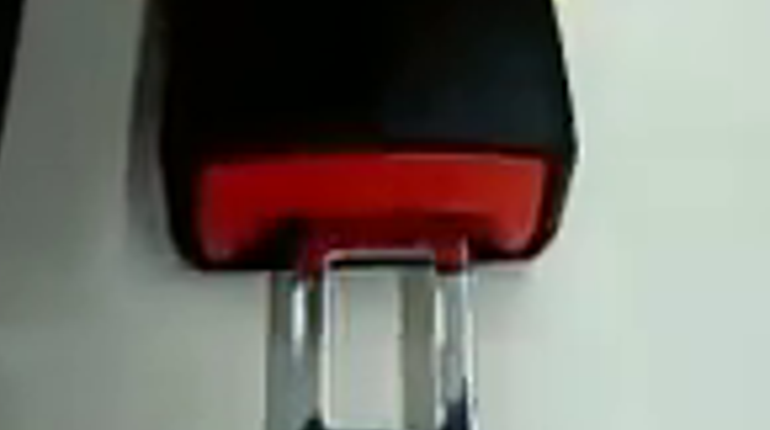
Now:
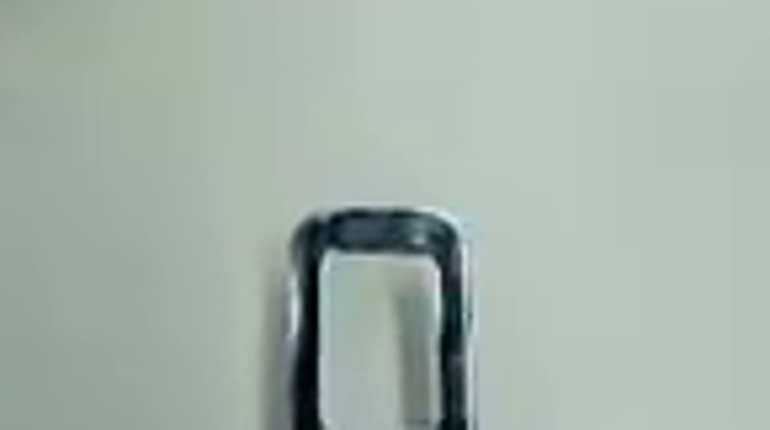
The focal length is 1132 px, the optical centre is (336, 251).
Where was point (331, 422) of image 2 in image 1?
moved
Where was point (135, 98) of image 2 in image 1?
out of view
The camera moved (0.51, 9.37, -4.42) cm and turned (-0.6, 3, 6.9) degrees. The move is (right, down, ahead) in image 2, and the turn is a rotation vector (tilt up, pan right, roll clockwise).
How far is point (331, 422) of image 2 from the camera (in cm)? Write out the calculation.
In image 1: it moved, so can't triangulate
Depth ≈ 14.5 cm
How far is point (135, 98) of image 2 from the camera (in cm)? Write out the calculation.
In image 1: out of view, so can't triangulate
Depth ≈ 16.9 cm
